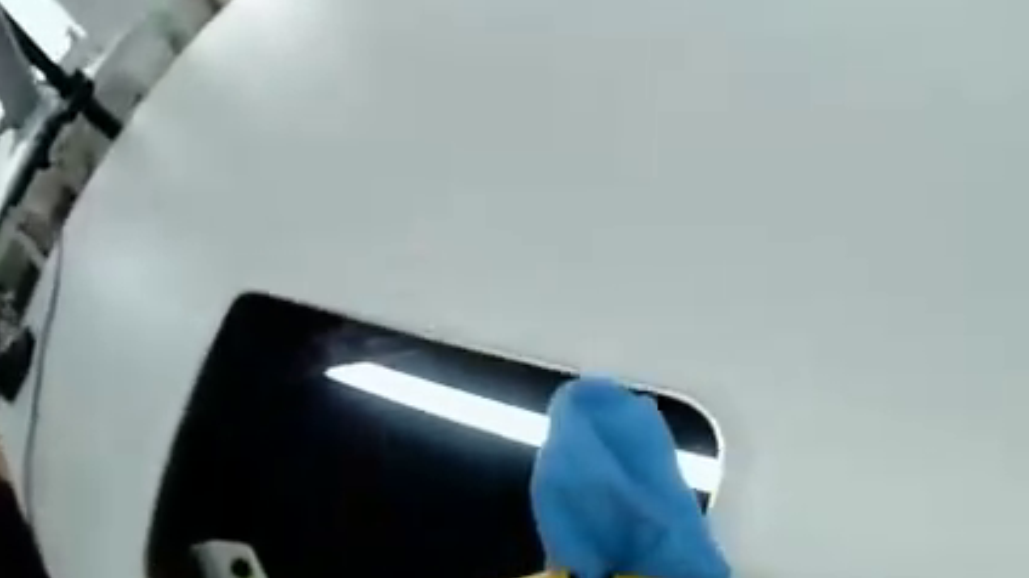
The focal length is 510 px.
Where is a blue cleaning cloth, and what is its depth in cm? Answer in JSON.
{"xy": [615, 503], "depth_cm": 11.2}
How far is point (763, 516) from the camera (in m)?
0.132
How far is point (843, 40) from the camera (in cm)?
19.6
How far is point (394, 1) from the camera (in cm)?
31.6
